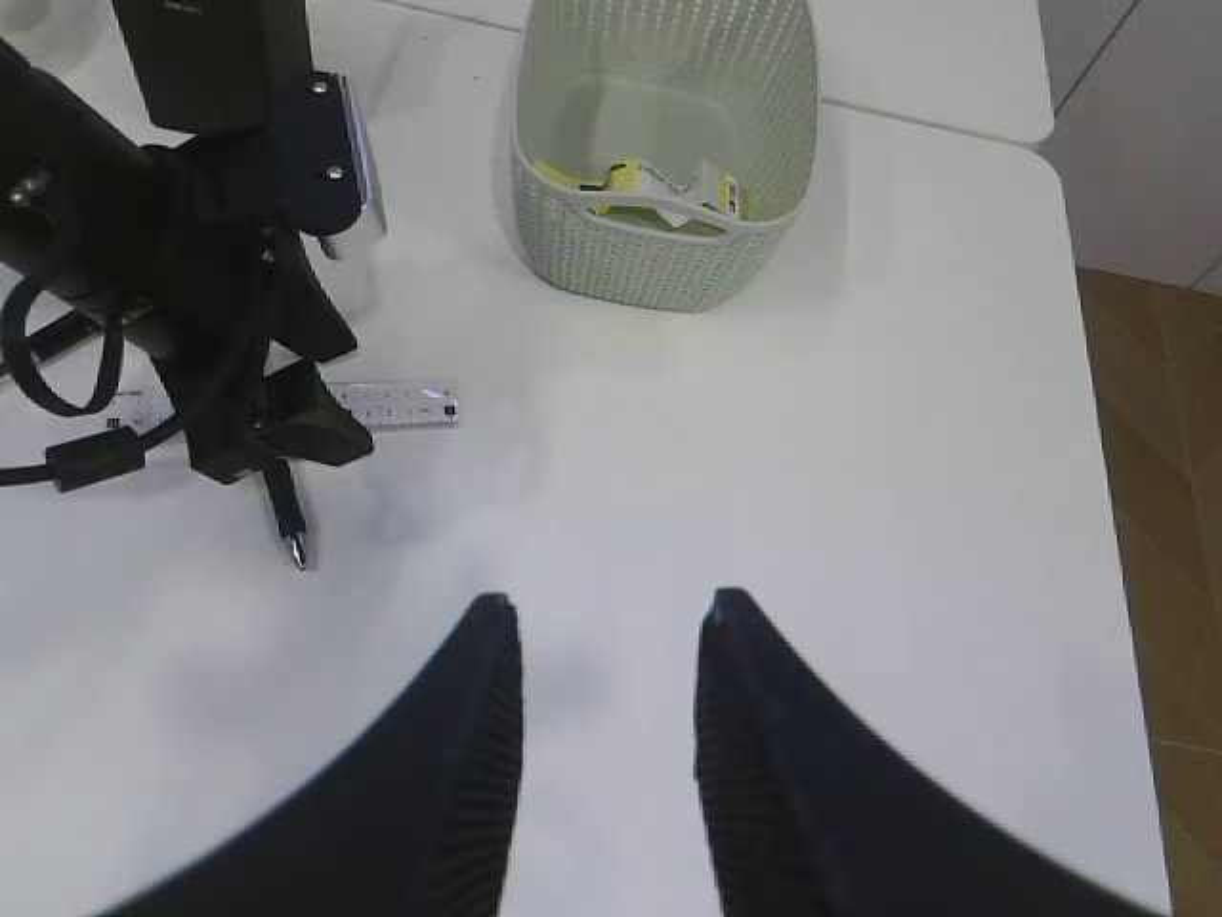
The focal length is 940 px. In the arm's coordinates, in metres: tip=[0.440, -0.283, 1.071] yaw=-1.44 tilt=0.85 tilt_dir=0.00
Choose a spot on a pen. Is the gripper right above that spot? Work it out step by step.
Pen: at (291, 533)
Where the gripper would land: (492, 772)
Error right in the picture ≈ -0.092 m
Error up in the picture ≈ 0.100 m
Picture right, in the arm's axes = (cos(yaw), sin(yaw)) = (cos(-1.44), sin(-1.44)) = (0.130, -0.991)
Picture up, in the arm's axes = (-sin(yaw), cos(yaw)) = (0.991, 0.130)
Move = error right × picture right + error up × picture up = -0.092 × (0.130, -0.991) + 0.100 × (0.991, 0.130) = (0.087, 0.104) m
New position = tip + move = (0.440, -0.283) + (0.087, 0.104) = (0.527, -0.179) m
Distance to move = √(0.087² + 0.104²) = 0.136 m
Lined up (within 0.02 m)? 0.136 ≥ 0.02, so no
